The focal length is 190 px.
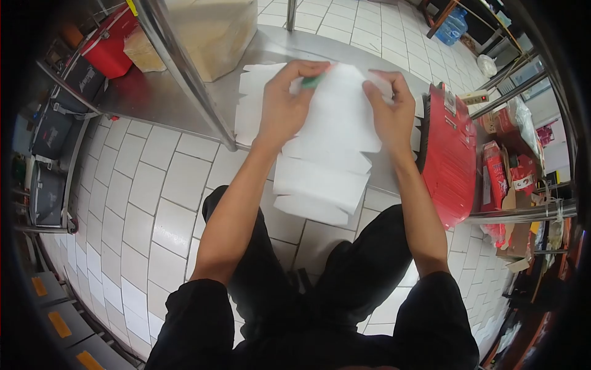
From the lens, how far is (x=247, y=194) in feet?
0.854

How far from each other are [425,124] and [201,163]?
899 mm

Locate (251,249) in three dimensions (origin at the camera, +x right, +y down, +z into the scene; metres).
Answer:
(-0.104, 0.146, 0.376)

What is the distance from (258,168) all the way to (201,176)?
527 mm

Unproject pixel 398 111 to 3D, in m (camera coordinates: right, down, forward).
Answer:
(0.137, -0.096, 0.226)

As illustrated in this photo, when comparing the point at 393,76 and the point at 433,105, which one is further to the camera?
the point at 433,105

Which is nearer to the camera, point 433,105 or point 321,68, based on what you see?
point 321,68

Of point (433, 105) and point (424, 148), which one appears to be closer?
point (433, 105)

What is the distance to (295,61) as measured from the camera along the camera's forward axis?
220 mm

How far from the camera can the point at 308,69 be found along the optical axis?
0.735 feet

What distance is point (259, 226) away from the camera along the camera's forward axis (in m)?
0.397

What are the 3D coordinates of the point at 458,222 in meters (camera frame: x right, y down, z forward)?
(0.549, 0.143, 0.477)

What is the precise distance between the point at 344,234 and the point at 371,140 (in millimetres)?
477

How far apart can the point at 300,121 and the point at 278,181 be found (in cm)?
16.7

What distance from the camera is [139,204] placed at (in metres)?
0.625

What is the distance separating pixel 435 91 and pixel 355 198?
1.892 feet

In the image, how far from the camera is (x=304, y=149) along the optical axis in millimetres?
342

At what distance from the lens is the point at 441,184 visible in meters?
0.459

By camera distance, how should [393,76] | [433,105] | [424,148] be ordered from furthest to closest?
[424,148] > [433,105] > [393,76]

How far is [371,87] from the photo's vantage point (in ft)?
0.804

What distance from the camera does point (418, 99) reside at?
2.071 ft

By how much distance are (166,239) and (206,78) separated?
64.8cm

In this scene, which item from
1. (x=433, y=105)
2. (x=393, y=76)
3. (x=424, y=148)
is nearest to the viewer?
(x=393, y=76)
